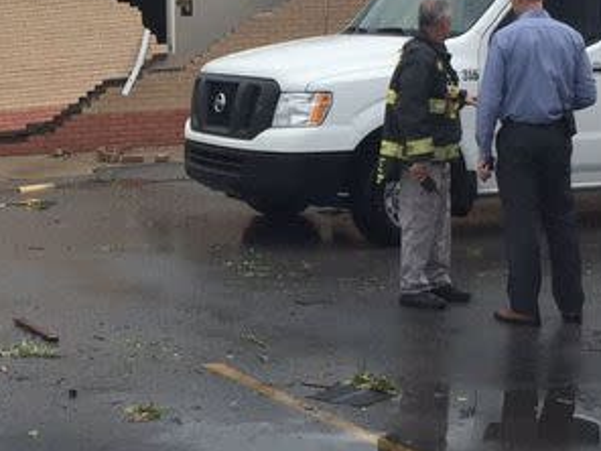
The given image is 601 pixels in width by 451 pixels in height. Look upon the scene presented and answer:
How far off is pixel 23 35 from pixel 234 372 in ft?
42.8

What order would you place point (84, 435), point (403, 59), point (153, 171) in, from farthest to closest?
1. point (153, 171)
2. point (403, 59)
3. point (84, 435)

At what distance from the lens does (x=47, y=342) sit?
905 centimetres

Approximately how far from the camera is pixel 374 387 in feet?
26.9

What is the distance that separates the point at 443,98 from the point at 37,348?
2.83m

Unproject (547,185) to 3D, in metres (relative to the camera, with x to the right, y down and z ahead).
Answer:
(1.36, -0.22, 9.47)

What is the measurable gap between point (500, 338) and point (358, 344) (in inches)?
31.4

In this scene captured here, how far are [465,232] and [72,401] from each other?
5989mm

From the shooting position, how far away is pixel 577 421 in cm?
765

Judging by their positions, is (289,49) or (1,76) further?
(1,76)

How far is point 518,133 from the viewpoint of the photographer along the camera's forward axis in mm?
9321

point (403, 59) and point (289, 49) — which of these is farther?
point (289, 49)

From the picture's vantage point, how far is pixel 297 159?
11806mm

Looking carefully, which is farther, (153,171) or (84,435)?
(153,171)

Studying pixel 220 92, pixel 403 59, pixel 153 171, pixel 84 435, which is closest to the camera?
pixel 84 435

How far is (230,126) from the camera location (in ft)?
40.5

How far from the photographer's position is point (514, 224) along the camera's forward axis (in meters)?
9.46

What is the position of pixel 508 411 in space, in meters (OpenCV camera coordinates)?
(0.94, 0.85, 7.80)

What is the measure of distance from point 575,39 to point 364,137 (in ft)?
9.51

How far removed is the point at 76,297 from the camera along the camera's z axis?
410 inches

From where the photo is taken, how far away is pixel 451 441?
7.28 m

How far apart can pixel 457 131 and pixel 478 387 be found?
6.98ft

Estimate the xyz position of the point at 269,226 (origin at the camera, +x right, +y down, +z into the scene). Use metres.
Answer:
(-0.26, 0.01, 13.34)
